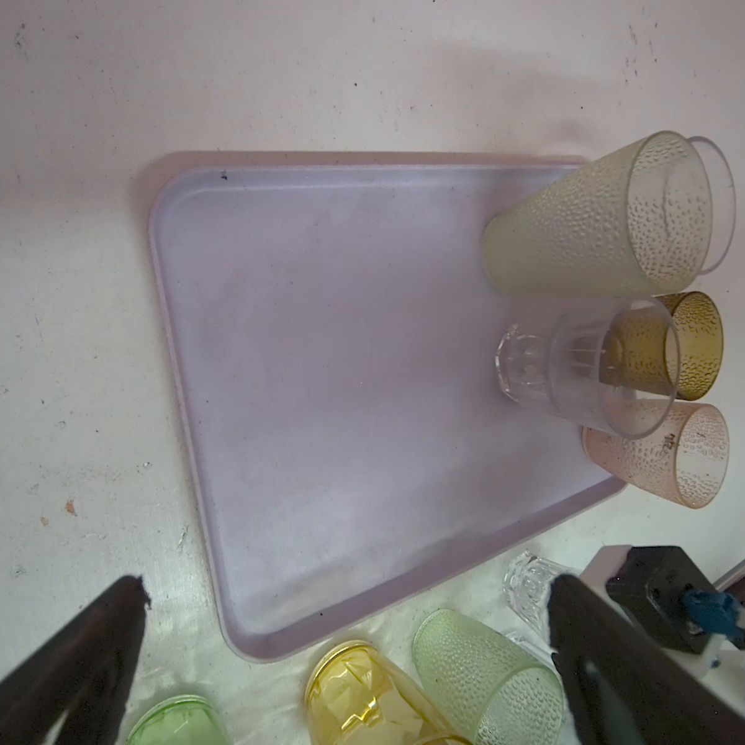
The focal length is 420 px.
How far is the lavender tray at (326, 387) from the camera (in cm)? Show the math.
Real size: about 27.6 cm
Edges: (359, 160), (436, 584)
Size in pixels = sqrt((436 - 359)^2 + (584 - 160)^2) = 431 px
Distance = focal length * real size / size in pixels = 420 * 27.6 / 431 = 26.9 cm
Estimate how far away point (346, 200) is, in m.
0.27
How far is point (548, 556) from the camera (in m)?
0.37
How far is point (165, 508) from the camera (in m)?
0.23
